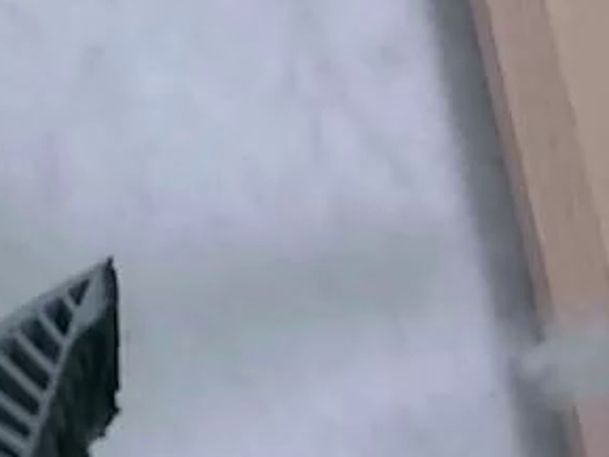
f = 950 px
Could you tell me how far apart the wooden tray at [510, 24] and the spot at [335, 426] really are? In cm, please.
6.6 centimetres
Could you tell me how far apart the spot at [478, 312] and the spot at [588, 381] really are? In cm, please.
1.7 centimetres
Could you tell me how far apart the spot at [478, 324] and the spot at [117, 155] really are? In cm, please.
6.1 centimetres
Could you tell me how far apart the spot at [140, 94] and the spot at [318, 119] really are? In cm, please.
2.9 centimetres
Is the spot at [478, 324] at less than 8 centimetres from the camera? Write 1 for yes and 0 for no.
0
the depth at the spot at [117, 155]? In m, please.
0.150 metres
